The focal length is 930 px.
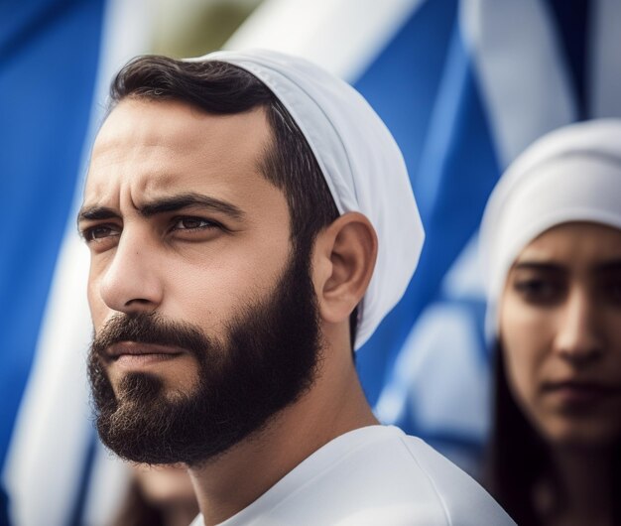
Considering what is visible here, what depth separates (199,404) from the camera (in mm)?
2391

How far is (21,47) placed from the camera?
5473 mm

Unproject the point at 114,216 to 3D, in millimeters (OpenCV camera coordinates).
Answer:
(-541, -127, 2562)

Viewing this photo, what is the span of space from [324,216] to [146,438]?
0.78m

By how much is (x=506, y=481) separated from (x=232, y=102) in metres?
2.14

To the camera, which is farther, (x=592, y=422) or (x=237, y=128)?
(x=592, y=422)

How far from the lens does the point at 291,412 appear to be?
2572 millimetres

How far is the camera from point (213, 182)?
246cm

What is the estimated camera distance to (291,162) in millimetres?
2588

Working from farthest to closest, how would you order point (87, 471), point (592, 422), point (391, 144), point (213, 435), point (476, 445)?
point (87, 471) → point (476, 445) → point (592, 422) → point (391, 144) → point (213, 435)

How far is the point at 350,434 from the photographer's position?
8.25 feet

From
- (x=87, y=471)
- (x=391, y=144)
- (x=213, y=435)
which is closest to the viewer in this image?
(x=213, y=435)

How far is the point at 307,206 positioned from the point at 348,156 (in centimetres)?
20

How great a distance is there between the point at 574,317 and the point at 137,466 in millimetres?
1768

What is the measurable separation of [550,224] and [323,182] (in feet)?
4.71

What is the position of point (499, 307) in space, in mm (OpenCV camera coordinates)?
(793, 185, 3893)

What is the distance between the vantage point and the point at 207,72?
2.59 meters

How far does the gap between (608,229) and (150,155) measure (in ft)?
6.33

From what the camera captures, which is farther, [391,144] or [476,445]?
[476,445]

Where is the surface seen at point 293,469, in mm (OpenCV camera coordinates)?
(-46, 553, 2480)

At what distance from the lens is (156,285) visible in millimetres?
2396

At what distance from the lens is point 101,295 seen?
8.00 feet

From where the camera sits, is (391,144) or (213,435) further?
(391,144)
